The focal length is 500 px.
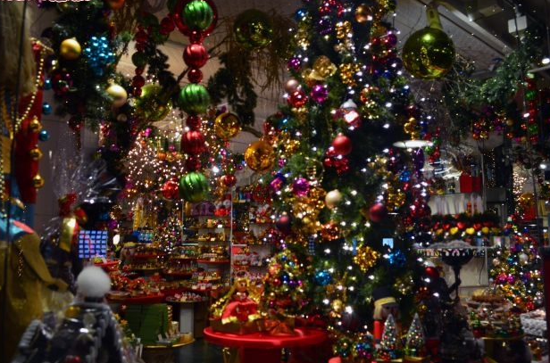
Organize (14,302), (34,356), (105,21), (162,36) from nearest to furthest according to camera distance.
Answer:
(34,356) → (14,302) → (105,21) → (162,36)

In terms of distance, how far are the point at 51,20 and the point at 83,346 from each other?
1.31 m

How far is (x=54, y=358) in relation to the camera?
1023 mm

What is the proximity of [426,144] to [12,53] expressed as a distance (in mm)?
3297

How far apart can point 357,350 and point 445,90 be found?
10.8 ft

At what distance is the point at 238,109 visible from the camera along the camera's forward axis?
333 cm

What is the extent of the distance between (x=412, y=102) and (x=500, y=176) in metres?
2.63

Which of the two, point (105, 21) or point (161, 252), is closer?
point (105, 21)

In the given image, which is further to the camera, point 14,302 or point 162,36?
point 162,36

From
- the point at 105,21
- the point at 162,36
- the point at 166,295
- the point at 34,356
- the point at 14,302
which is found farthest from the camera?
the point at 166,295

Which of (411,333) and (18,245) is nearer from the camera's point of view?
(18,245)

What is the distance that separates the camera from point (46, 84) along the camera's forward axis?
5.00 ft

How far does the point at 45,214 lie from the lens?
4.70ft

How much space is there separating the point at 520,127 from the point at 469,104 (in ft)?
1.78

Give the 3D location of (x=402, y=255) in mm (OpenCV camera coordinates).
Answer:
(929, 541, 3611)

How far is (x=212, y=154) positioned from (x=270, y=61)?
2292mm

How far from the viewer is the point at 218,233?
8.70m

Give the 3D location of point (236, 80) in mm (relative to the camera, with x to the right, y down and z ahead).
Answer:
(-245, -637, 3136)

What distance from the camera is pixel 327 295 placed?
362 centimetres

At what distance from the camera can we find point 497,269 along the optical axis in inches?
216

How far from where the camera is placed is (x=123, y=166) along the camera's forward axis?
2589 mm

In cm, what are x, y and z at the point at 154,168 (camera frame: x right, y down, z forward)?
(-203, -23, 841)

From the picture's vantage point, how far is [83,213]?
5.18ft
